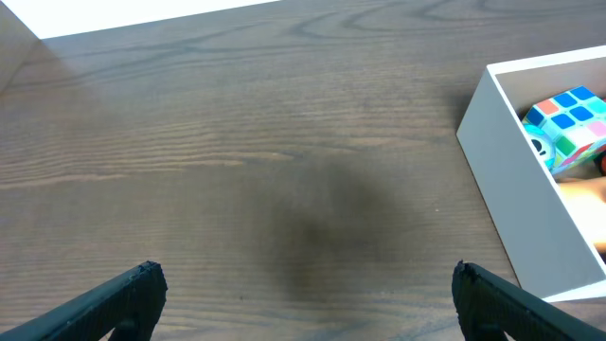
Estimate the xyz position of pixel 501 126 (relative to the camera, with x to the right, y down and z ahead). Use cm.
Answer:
(16.5, -3.7, 25.7)

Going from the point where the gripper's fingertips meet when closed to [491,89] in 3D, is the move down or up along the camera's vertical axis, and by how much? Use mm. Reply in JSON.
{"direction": "up", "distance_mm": 104}

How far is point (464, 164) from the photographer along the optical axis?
33.7 centimetres

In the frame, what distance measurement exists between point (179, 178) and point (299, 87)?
201 mm

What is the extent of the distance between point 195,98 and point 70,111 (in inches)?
8.18

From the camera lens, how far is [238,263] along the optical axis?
12.39 inches

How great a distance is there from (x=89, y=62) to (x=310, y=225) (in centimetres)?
50.6

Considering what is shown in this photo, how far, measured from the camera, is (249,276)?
1.006 ft

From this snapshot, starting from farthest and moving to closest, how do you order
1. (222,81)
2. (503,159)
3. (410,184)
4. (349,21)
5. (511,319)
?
1. (349,21)
2. (222,81)
3. (410,184)
4. (503,159)
5. (511,319)

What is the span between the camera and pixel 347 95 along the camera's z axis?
41.1 centimetres

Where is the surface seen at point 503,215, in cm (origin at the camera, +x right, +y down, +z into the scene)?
(18.1, 4.1, 27.9)

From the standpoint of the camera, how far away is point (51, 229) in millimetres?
366

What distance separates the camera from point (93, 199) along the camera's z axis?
0.381 meters

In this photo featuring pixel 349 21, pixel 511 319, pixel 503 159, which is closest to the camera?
pixel 511 319

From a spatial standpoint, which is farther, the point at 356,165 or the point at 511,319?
the point at 356,165

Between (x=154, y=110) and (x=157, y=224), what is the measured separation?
186 mm

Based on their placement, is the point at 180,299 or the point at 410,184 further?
the point at 410,184

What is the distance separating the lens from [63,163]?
16.56 inches

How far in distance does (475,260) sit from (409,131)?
0.521 feet

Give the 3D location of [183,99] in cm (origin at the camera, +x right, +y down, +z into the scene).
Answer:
(-18.0, -10.5, 45.1)

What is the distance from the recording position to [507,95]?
0.296m

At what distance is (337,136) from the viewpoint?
378 millimetres

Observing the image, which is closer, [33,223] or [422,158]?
[422,158]

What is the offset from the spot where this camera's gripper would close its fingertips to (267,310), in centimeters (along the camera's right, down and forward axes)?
(-3.5, 9.7, 19.3)

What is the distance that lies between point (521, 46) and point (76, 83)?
2.247 feet

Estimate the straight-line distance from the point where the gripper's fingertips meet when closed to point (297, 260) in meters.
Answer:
0.220

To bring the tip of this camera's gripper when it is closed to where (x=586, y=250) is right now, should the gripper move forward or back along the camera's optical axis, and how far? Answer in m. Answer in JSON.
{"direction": "forward", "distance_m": 0.091}
